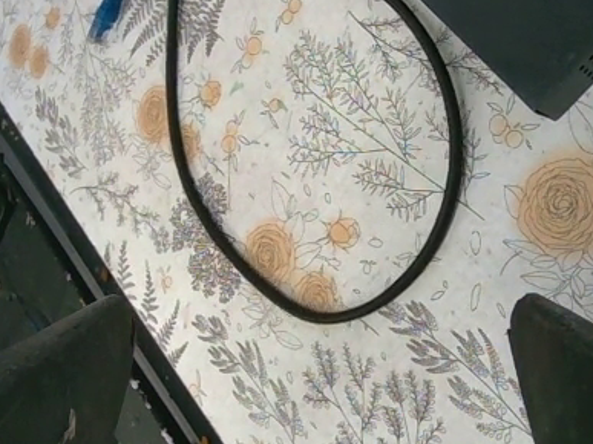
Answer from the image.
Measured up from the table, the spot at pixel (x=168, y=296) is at 0.0 cm.
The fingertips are 16.5 cm off the table.
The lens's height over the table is 28.2 cm.
